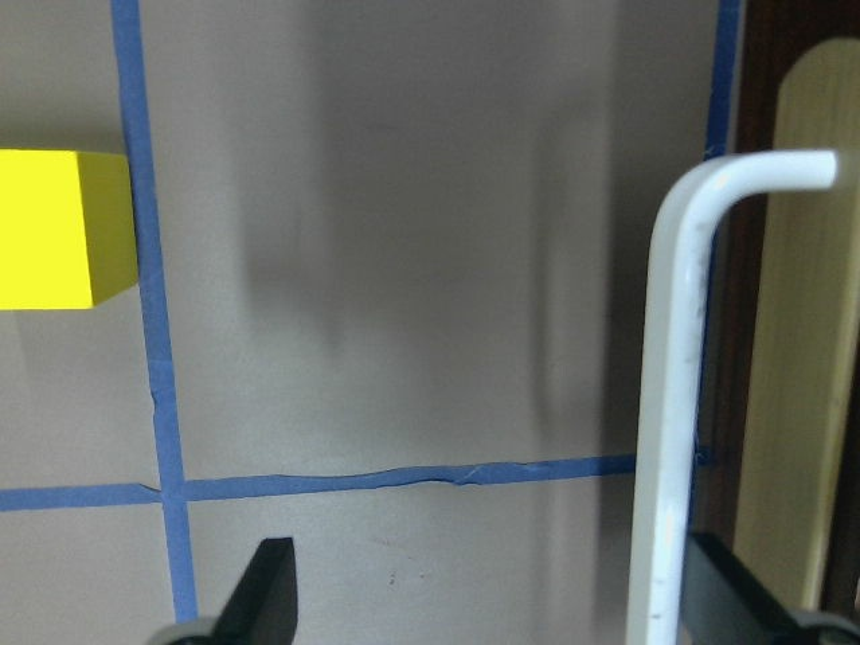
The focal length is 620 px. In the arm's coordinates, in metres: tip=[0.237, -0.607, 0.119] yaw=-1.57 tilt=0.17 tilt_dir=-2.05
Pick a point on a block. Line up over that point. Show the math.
Block: at (67, 221)
Spot straight below the gripper: (422, 401)
Gap right in the image ≈ -0.119 m
Gap up in the image ≈ 0.084 m
Image right, in the arm's axes = (cos(yaw), sin(yaw)) = (cos(-1.57), sin(-1.57)) = (0.001, -1.000)
Image up, in the arm's axes = (-sin(yaw), cos(yaw)) = (1.000, 0.001)
Move = gap right · image right + gap up · image up = -0.119 · (0.001, -1.000) + 0.084 · (1.000, 0.001) = (0.084, 0.119) m
Target = tip + move = (0.237, -0.607) + (0.084, 0.119) = (0.321, -0.488) m
Length of the move = √(0.084² + 0.119²) = 0.146 m
Already lined up (within 0.02 m)? 0.146 ≥ 0.02, so no
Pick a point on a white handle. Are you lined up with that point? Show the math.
White handle: at (694, 207)
Spot straight below the gripper: (422, 401)
Gap right in the image ≈ 0.033 m
Gap up in the image ≈ 0.085 m
Image right, in the arm's axes = (cos(yaw), sin(yaw)) = (cos(-1.57), sin(-1.57)) = (0.001, -1.000)
Image up, in the arm's axes = (-sin(yaw), cos(yaw)) = (1.000, 0.001)
Move = gap right · image right + gap up · image up = 0.033 · (0.001, -1.000) + 0.085 · (1.000, 0.001) = (0.085, -0.033) m
Target = tip + move = (0.237, -0.607) + (0.085, -0.033) = (0.322, -0.640) m
Length of the move = √(0.085² + (-0.033)²) = 0.091 m
Lined up (within 0.02 m)? 0.091 ≥ 0.02, so no
